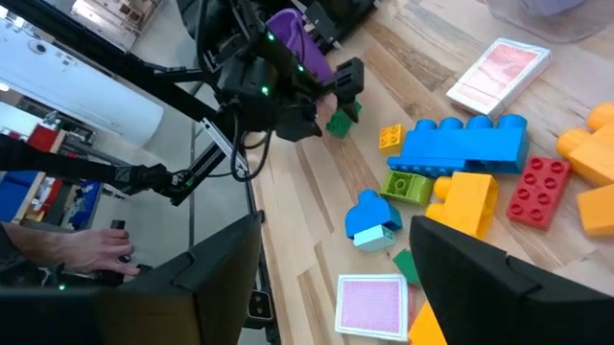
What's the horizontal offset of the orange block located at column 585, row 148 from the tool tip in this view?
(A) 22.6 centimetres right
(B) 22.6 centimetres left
A

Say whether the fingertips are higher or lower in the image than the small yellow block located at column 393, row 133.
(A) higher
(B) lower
B

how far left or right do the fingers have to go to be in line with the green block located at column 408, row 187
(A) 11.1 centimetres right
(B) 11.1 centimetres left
A

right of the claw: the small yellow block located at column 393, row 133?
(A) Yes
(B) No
A

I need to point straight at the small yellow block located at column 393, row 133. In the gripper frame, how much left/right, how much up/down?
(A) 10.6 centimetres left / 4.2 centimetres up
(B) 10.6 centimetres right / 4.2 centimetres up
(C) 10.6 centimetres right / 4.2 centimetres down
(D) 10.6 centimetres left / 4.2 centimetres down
C

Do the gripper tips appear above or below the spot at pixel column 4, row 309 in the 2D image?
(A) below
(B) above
B

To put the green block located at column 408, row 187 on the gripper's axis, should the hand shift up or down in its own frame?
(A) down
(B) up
A

